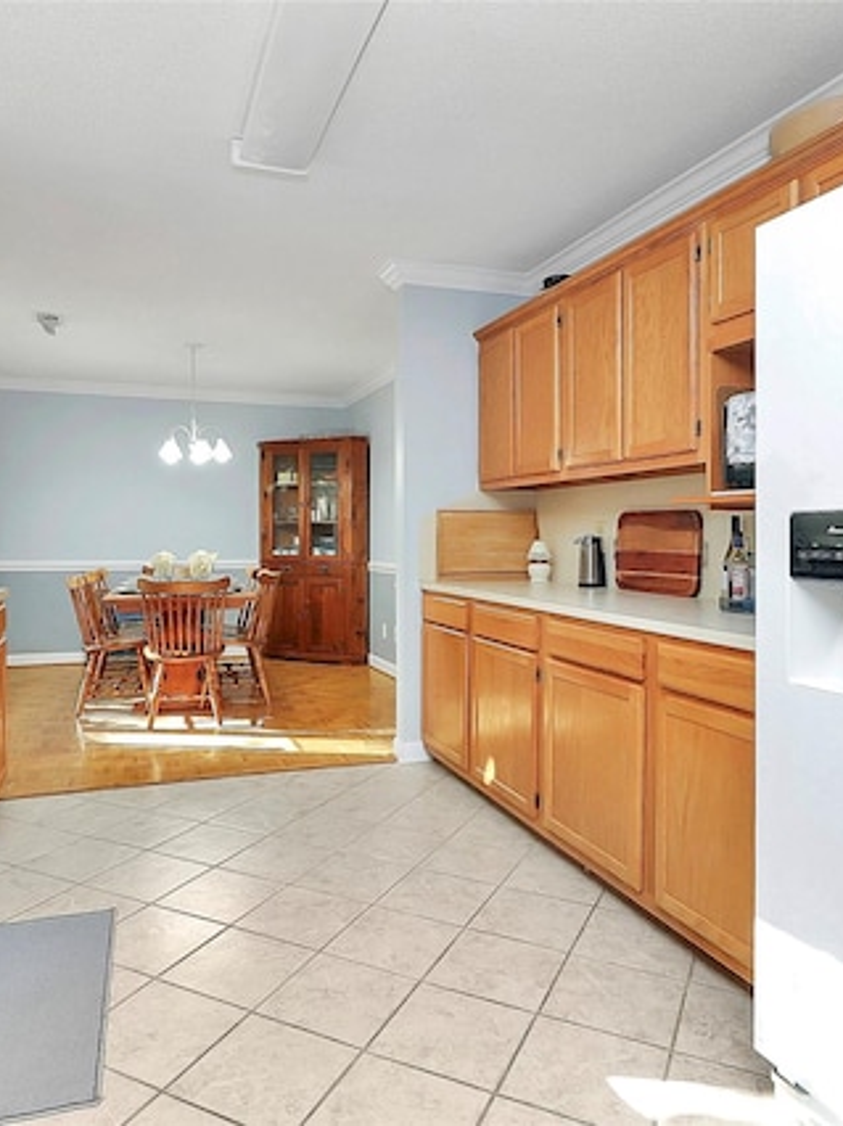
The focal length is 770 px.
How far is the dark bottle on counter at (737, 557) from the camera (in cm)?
242.6
